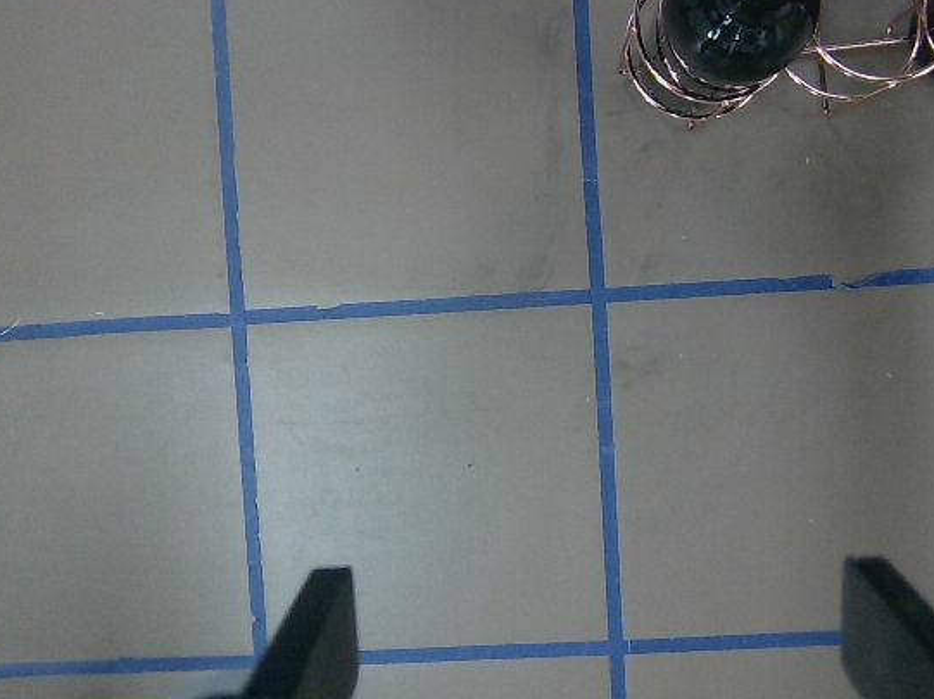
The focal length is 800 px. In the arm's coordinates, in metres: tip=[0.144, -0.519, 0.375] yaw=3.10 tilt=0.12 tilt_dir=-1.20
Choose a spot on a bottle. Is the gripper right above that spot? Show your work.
Bottle: pixel (743, 0)
Going straight down, the gripper lands at: (582, 381)
Error right in the picture ≈ 0.070 m
Error up in the picture ≈ 0.180 m
Picture right, in the arm's axes = (cos(yaw), sin(yaw)) = (cos(3.10), sin(3.10)) = (-0.999, 0.042)
Picture up, in the arm's axes = (-sin(yaw), cos(yaw)) = (-0.042, -0.999)
Move = error right × picture right + error up × picture up = 0.070 × (-0.999, 0.042) + 0.180 × (-0.042, -0.999) = (-0.077, -0.177) m
New position = tip + move = (0.144, -0.519) + (-0.077, -0.177) = (0.067, -0.696) m
Length of the move = √((-0.077)² + (-0.177)²) = 0.193 m
Lined up (within 0.02 m)? 0.193 ≥ 0.02, so no
